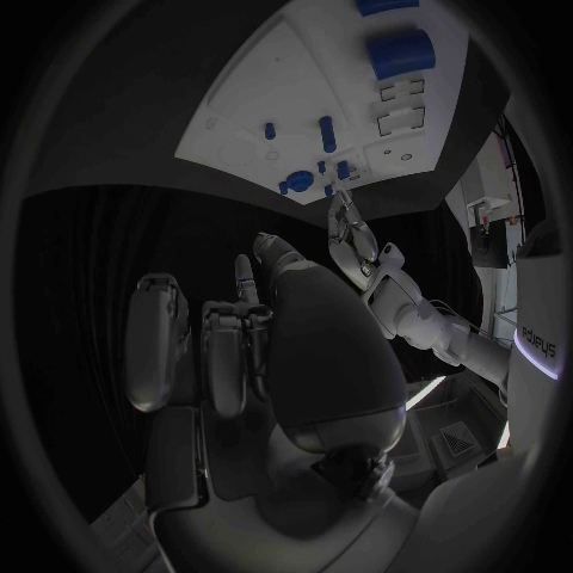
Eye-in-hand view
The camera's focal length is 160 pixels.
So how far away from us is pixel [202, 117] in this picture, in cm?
About 14.4 cm.
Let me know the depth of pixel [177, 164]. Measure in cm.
About 21.4 cm.
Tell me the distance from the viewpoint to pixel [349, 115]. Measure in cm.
About 16.1 cm.
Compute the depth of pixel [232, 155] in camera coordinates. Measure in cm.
About 23.1 cm.
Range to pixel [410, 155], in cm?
About 21.4 cm.
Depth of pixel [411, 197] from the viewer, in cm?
About 42.3 cm.
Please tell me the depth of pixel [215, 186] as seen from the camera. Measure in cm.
About 31.6 cm.
